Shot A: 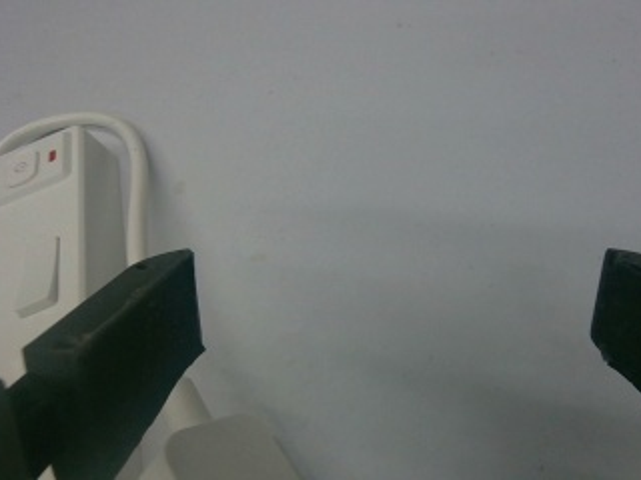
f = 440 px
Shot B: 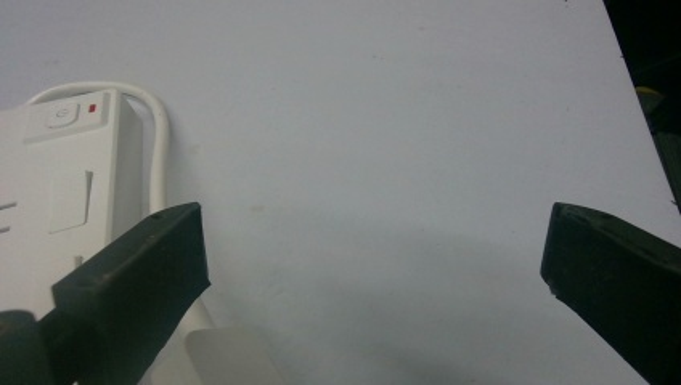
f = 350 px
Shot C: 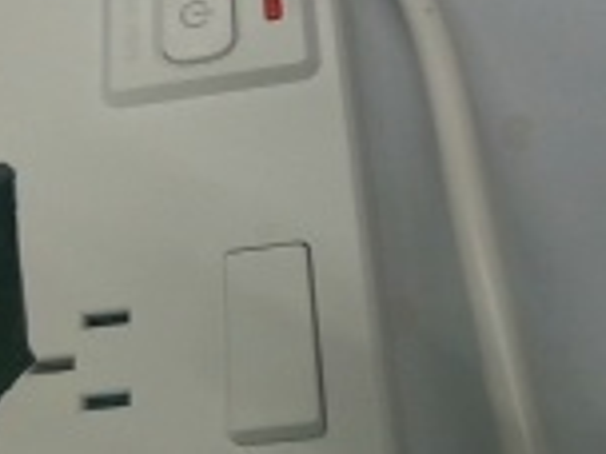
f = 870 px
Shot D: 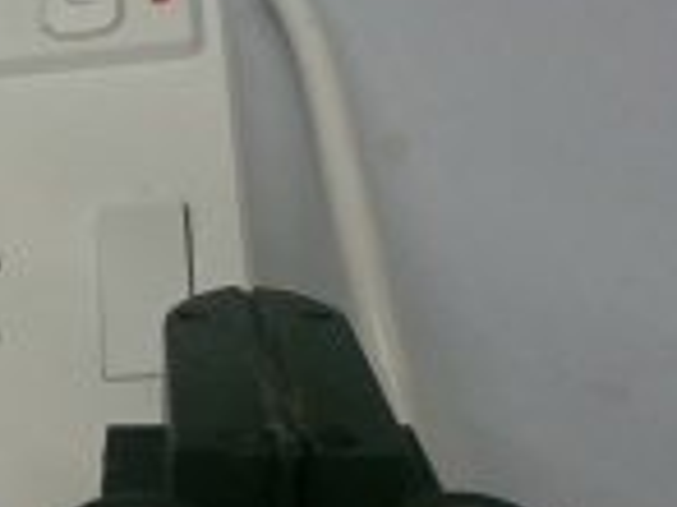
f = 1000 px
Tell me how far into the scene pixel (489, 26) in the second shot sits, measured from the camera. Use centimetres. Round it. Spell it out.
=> Twenty-seven centimetres
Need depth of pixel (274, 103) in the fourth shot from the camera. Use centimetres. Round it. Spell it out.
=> Twenty centimetres
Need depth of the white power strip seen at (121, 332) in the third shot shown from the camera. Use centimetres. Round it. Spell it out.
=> Fourteen centimetres
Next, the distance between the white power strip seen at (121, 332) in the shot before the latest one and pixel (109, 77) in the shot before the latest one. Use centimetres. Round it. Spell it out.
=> Five centimetres
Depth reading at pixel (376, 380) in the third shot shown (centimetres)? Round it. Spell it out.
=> Thirteen centimetres
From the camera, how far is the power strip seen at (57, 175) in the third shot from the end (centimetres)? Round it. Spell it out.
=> Sixteen centimetres
